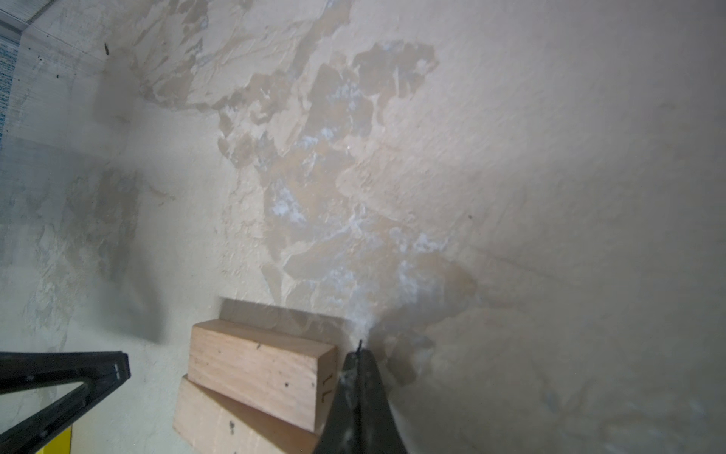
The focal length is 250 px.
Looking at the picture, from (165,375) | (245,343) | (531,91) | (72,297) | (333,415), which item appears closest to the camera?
(333,415)

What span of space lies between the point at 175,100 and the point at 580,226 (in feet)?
0.775

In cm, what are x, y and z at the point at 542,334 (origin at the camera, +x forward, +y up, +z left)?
(7.8, -3.2, -5.6)

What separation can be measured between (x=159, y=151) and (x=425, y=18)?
0.190 meters

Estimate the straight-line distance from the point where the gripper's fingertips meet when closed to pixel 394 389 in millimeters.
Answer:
16

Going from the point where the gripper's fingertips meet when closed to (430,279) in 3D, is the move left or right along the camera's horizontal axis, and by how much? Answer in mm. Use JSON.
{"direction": "right", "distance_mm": 27}

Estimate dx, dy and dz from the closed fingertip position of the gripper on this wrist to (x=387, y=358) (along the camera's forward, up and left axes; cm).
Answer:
(0.3, 0.2, -1.2)

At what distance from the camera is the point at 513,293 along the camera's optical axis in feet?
0.270

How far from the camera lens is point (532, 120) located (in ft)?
0.277

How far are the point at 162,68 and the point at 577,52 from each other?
0.251 metres

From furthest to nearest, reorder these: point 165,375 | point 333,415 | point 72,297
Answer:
point 72,297, point 165,375, point 333,415

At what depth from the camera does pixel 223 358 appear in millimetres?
115

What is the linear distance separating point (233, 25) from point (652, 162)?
20.9 cm

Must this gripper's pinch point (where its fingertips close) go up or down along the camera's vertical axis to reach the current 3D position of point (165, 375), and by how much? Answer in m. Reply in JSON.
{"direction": "down", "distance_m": 0.036}

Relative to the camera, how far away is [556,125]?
82 mm

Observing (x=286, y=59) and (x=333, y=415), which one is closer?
(x=333, y=415)

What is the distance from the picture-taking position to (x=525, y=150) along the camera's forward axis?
8.5 cm

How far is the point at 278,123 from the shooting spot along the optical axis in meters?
0.135

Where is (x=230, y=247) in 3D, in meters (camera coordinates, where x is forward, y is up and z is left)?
(0.141, -0.012, 0.071)

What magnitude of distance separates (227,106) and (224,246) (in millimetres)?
79

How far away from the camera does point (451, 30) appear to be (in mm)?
100

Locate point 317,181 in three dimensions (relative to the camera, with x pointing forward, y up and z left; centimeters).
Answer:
(12.0, 1.9, 2.0)

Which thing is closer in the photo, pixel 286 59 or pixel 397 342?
pixel 397 342

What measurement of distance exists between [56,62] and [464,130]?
0.470 m

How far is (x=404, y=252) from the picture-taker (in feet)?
0.325

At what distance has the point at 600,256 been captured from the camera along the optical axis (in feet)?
0.243

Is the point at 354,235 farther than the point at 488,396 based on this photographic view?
Yes
